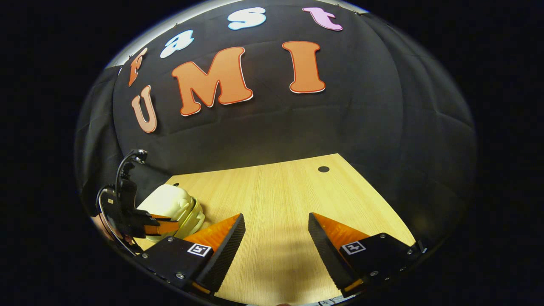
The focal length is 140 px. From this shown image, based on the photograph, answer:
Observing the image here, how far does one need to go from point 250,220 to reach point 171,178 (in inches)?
26.97

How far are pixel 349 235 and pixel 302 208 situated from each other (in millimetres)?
358

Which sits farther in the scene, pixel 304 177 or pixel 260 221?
pixel 304 177

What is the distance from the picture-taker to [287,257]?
0.845ft

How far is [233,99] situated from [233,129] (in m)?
0.16

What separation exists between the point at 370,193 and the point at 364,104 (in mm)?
456

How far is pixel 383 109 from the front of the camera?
1.593 ft

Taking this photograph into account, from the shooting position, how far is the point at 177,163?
0.68 meters

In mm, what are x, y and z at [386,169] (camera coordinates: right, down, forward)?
(713, 94, 627)

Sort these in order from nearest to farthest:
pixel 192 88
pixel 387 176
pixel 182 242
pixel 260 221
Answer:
pixel 182 242 < pixel 260 221 < pixel 192 88 < pixel 387 176

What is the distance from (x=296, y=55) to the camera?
0.39 meters

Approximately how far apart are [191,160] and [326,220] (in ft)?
2.52

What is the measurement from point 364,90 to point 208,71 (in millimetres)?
705

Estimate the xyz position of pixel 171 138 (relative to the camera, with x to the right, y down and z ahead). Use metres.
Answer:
(-0.554, -0.111, 0.589)

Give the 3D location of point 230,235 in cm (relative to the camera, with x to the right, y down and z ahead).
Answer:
(-4.0, 8.3, 10.2)

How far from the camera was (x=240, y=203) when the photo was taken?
48.1 centimetres

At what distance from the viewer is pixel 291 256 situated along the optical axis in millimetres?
260

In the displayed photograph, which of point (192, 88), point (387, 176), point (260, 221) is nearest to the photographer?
point (260, 221)

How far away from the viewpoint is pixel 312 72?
43.3cm

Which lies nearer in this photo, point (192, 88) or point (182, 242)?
point (182, 242)

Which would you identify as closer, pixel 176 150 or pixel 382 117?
pixel 382 117

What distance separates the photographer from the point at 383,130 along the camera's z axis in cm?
55.2

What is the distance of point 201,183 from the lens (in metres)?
0.62
